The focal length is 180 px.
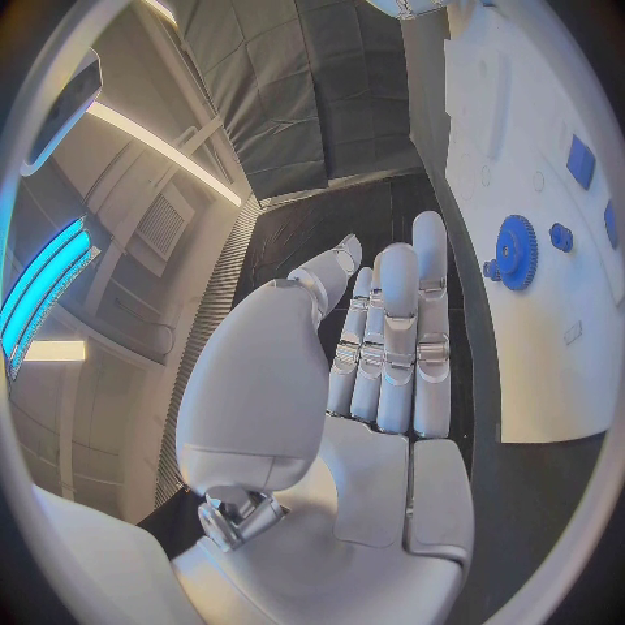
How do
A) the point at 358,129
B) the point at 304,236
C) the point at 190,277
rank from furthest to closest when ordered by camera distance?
the point at 190,277 > the point at 304,236 > the point at 358,129

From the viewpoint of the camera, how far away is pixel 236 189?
6.601 ft

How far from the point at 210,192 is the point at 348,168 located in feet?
5.950

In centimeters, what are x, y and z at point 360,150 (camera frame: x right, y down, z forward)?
(25.5, -75.5, 83.8)

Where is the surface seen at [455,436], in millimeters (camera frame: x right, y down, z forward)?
(482, 343, 440)

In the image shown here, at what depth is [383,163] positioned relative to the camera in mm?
857

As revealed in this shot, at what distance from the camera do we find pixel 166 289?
132.8 cm

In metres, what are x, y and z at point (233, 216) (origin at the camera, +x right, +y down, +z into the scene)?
(-0.976, -0.918, 1.846)

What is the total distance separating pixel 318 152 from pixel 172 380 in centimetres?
177.6

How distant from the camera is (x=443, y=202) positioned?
0.870 ft

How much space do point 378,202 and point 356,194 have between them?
0.168 meters

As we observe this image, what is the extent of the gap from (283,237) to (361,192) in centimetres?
56.2

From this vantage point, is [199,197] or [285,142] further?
[199,197]

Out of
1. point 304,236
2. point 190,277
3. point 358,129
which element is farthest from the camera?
point 190,277

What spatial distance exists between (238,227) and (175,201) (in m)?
0.829

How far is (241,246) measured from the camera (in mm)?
1399

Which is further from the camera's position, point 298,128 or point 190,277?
point 190,277

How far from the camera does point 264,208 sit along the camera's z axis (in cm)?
143.8

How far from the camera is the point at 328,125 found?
0.758m

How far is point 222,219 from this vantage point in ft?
5.861

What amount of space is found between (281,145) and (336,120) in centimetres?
37.9

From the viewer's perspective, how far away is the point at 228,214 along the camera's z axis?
6.051 feet
